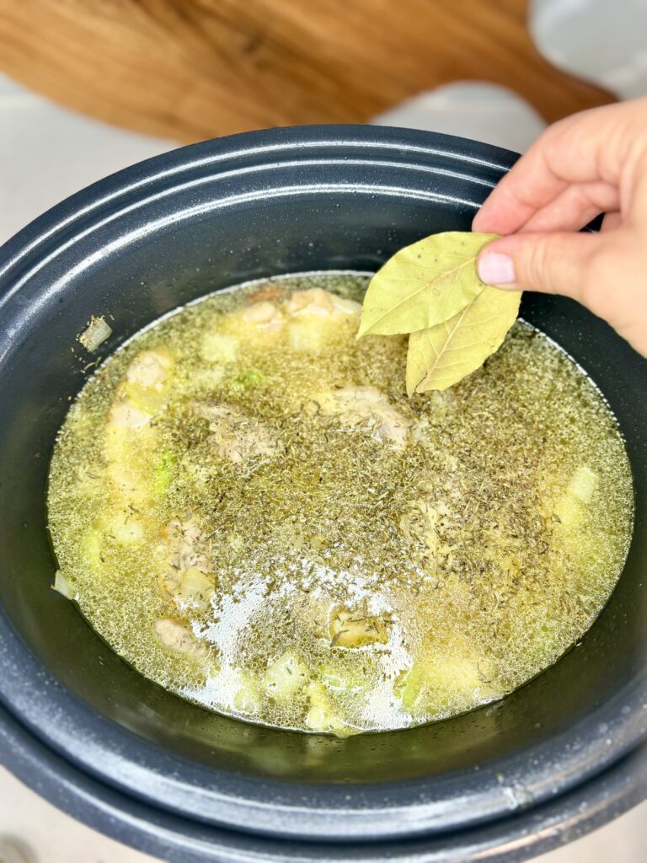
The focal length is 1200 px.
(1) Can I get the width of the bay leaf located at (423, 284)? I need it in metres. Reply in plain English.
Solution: The true width of the bay leaf located at (423, 284) is 0.029 metres.
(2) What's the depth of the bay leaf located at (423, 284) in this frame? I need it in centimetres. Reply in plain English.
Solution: Measured from the camera, the bay leaf located at (423, 284) is 41.8 centimetres away.
